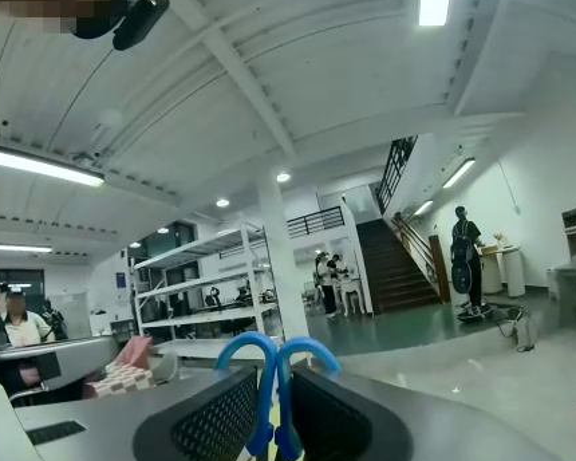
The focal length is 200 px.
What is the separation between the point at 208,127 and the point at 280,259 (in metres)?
1.607

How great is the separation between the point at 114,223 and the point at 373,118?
14.020ft

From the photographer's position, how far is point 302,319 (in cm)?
211.2

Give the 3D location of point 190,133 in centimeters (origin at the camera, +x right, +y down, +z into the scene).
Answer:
(-97.6, -102.9, 190.6)

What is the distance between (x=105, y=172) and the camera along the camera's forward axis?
1.826 meters

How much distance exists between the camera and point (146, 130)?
64.71 inches

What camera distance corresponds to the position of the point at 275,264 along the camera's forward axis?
2.255 metres

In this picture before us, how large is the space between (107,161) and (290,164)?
6.882ft

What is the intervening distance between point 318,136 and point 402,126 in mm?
995

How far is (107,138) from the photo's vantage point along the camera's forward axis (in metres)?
1.499

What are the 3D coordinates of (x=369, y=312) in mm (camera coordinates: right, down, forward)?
(1607, 1566, 3577)

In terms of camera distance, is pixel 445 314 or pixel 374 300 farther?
pixel 374 300

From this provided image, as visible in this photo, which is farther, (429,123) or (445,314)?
(445,314)

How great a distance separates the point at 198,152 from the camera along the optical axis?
2.206 metres

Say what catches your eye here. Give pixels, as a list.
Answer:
- scissors (263, 414)

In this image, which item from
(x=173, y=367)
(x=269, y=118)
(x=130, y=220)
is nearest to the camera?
(x=173, y=367)

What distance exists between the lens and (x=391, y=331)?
2.305 m

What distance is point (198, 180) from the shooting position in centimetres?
271.5
